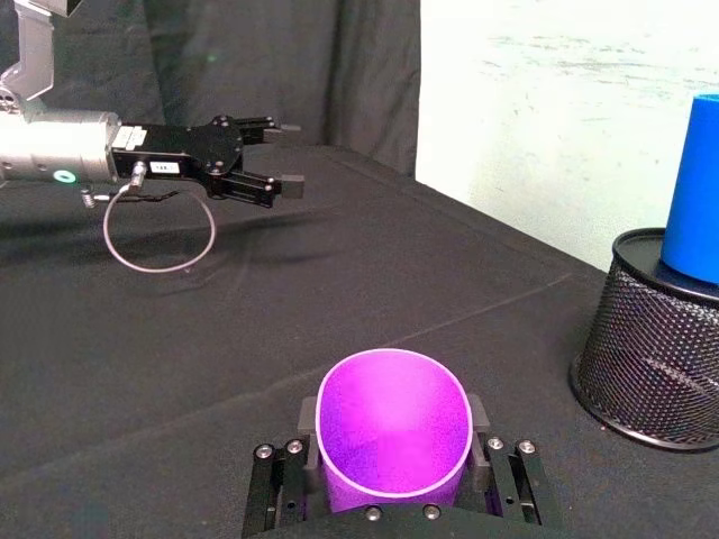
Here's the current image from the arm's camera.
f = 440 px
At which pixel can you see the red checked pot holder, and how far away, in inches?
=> Red checked pot holder not visible.
Of point (x=691, y=177) and point (x=310, y=69), is the latter farther from the camera? Reply YES or NO.
=> YES.
Find a blue cup. Give the pixel, then the depth in inches.
=> (x=695, y=191), 8.1 in
Length of the straight line joining the holder located at (x=658, y=359) and point (x=517, y=264) (inches)? Leave out the unit.
=> 8.6
How far off is the purple cup from whoever took this picture (inches)? Leave out the unit.
=> 6.9
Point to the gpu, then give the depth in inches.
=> No gpu in this image.
How much distance lies between point (x=501, y=473) and point (x=94, y=498), point to point (inches)? Leave out the unit.
=> 7.7
